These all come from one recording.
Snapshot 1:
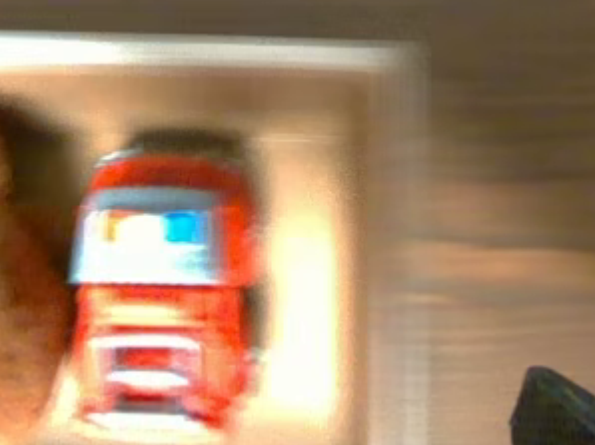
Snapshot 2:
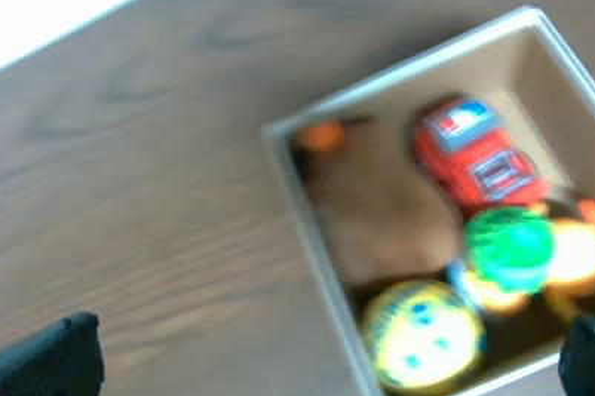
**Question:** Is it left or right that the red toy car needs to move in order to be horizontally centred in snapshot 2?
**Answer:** left

